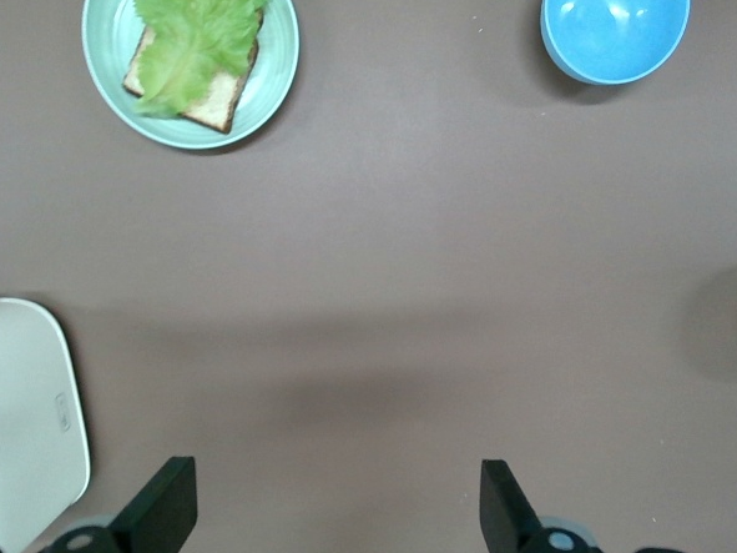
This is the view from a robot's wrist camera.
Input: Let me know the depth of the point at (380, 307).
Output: The point at (380, 307) sits about 20.2 in away.
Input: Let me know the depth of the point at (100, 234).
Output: The point at (100, 234) sits about 19.6 in away.
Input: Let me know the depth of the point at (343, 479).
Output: The point at (343, 479) sits about 21.3 in away.
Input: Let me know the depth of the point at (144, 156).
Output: The point at (144, 156) sits about 19.2 in away.
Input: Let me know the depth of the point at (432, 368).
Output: The point at (432, 368) sits about 20.7 in away.
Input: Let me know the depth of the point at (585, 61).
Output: The point at (585, 61) sits about 18.9 in away.
